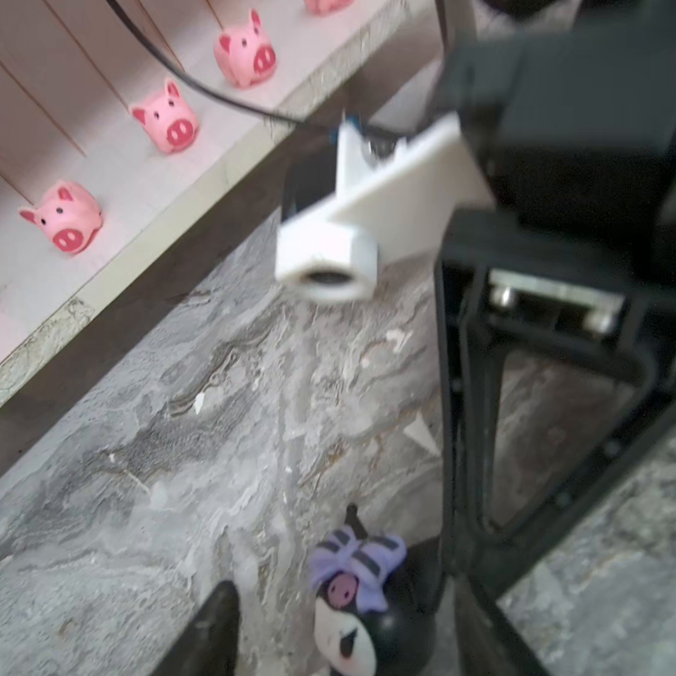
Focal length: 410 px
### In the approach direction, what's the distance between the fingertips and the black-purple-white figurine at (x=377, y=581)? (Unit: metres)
~0.009 metres

